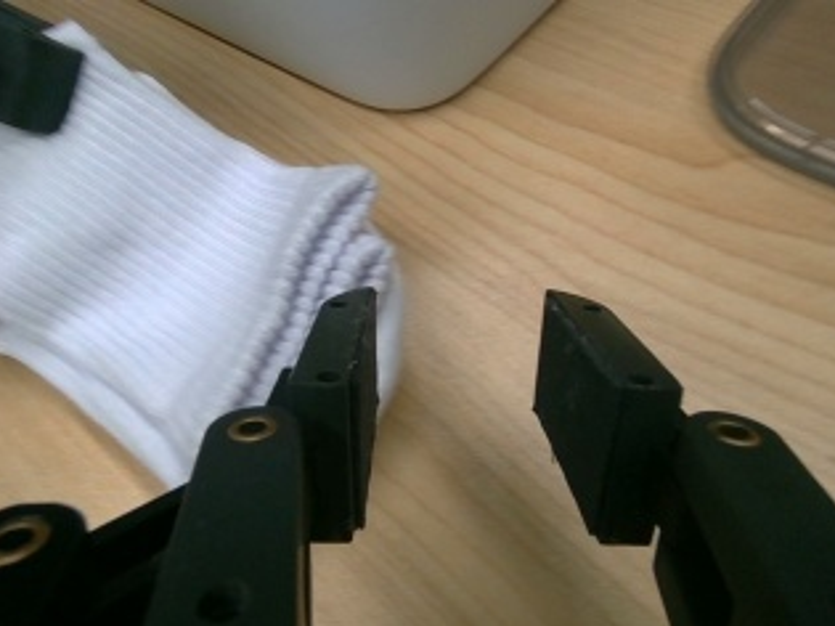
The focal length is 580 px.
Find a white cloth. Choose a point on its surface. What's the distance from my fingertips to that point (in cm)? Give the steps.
Where the fingertips would meet: at (458, 351), depth ≈ 11.2 cm
White cloth: at (115, 250), depth ≈ 15.1 cm
Forward = object depth - fingertip depth = 15.1 - 11.2 = 3.9 cm
Right of the fingertips ≈ -8.7 cm
Down from the fingertips ≈ -2.4 cm
Straight-line distance = √(forward² + right² + down²) = √(3.9² + (-8.7)² + (-2.4)²) = 9.8 cm
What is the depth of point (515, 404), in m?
0.14
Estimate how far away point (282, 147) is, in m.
0.19
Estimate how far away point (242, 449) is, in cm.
6.6
